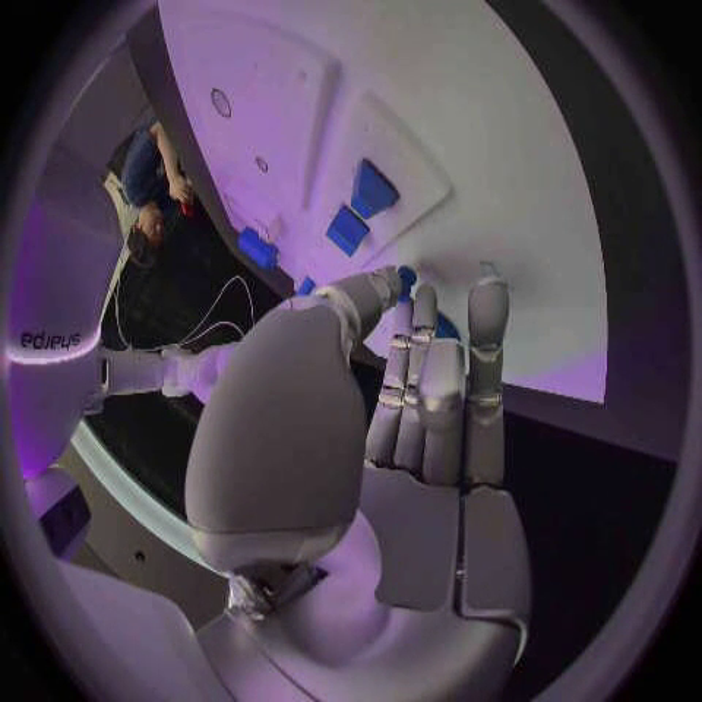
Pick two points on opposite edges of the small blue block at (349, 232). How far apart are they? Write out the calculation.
Actual size: about 2.0 cm
Opposite edges: (334, 219), (360, 242)
Size in pixels = sqrt((360 - 334)^2 + (242 - 219)^2) = 35 px
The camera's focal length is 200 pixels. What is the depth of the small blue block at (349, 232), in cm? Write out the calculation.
Distance from the camera = focal length * actual size / size in pixels = 200 * 2.0 / 35 = 11.4 cm
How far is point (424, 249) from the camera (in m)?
0.115
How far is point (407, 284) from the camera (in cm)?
12.0
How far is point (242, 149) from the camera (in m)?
0.114
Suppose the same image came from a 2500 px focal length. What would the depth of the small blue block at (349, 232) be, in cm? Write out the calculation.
Distance from the camera = focal length * actual size / size in pixels = 2500 * 2.0 / 35 = 142.9 cm
